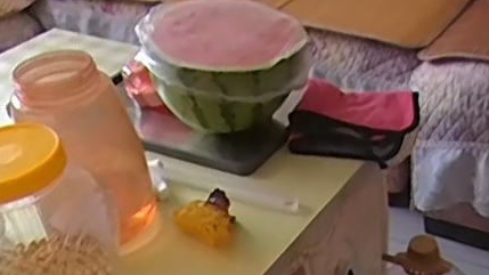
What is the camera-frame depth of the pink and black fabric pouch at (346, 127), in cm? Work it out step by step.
Edge pixels: (288, 116), (416, 133)
Real size across the view ≈ 17.5 cm
Size in pixels = √((416 - 288)² + (133 - 116)²) = 129 px
Focal length ≈ 660 px
Distance = focal length · real size / size in pixels = 660 · 17.5 / 129 = 89.5 cm
